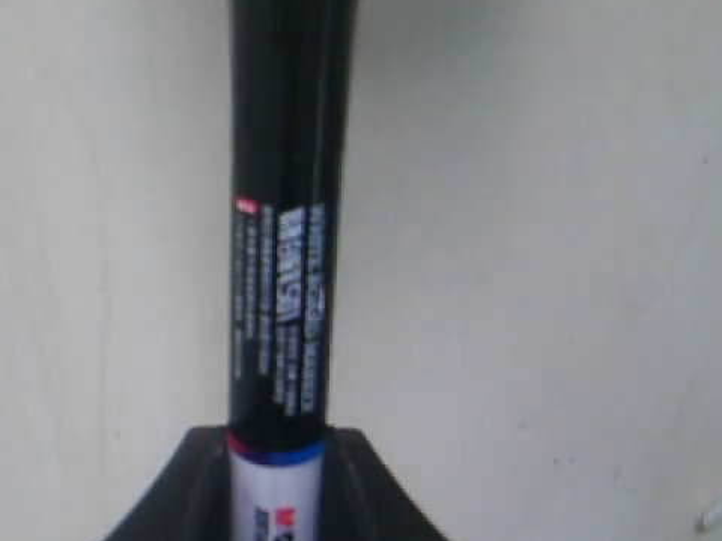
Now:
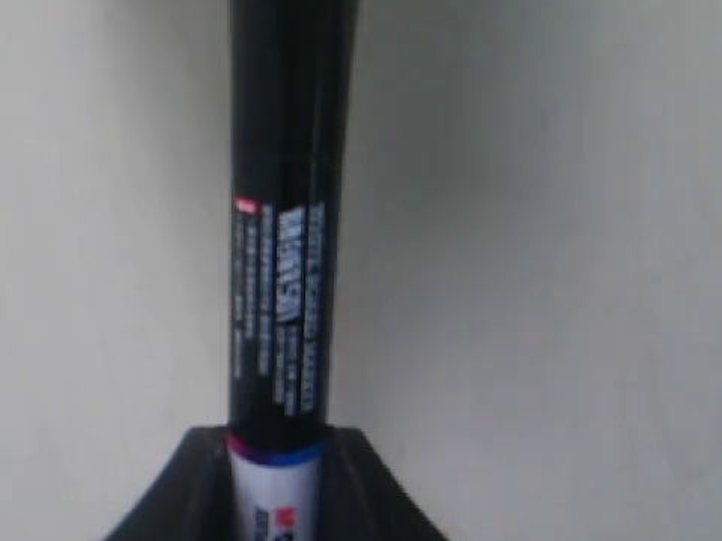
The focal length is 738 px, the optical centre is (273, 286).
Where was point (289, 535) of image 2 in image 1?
moved
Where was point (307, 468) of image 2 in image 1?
moved
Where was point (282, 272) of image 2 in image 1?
moved
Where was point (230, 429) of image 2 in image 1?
on the gripper
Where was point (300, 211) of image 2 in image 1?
moved
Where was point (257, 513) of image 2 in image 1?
moved
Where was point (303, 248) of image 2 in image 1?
moved
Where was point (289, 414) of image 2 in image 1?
moved
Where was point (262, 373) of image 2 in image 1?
moved
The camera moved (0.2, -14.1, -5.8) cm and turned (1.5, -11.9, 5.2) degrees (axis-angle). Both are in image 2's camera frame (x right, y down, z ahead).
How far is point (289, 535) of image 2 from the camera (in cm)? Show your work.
Same point in image 1: it moved, so can't triangulate
Estimated depth ~ 10.0 cm
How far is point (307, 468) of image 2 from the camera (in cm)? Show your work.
Same point in image 1: it moved, so can't triangulate
Estimated depth ~ 9.7 cm
